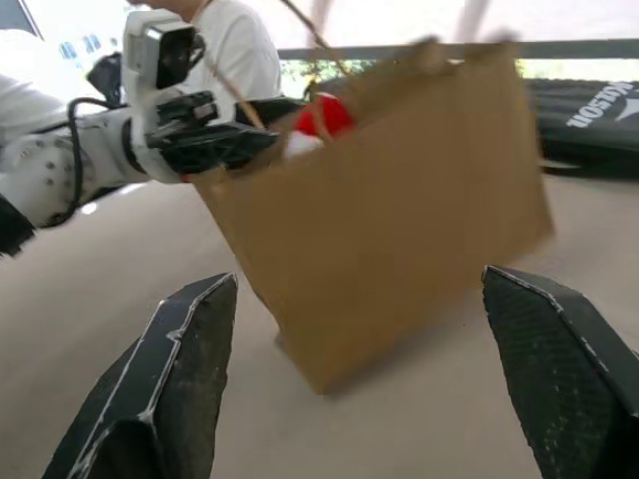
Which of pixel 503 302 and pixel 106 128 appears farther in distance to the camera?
pixel 106 128

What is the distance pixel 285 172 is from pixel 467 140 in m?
0.110

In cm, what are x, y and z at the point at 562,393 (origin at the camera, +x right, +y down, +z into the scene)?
(3.9, 2.5, 7.0)

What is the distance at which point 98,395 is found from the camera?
0.200 ft

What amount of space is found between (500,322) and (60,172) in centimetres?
35.3

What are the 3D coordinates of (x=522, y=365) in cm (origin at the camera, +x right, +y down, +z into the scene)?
(3.9, 2.4, 8.4)

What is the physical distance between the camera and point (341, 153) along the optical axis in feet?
0.741

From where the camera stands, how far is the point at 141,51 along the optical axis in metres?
0.311

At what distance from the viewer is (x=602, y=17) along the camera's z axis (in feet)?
2.312

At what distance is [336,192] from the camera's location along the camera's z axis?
0.231 m

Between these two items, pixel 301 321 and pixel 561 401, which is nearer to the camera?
pixel 561 401

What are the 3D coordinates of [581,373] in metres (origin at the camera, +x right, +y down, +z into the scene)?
(0.039, 0.020, 0.065)

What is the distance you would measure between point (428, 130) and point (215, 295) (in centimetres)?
18.8

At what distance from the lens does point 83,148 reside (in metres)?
0.348

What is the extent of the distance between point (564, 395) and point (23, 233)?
1.229 feet

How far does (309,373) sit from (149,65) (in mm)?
245

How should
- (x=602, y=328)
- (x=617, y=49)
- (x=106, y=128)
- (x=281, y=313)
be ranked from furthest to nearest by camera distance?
(x=617, y=49) > (x=106, y=128) > (x=281, y=313) > (x=602, y=328)

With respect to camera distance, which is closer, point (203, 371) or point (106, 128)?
point (203, 371)

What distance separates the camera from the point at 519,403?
0.086m

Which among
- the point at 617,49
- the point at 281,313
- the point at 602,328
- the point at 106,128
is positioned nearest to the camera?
the point at 602,328

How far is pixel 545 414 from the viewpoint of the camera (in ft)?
0.247

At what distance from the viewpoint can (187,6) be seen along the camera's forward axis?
88.3cm
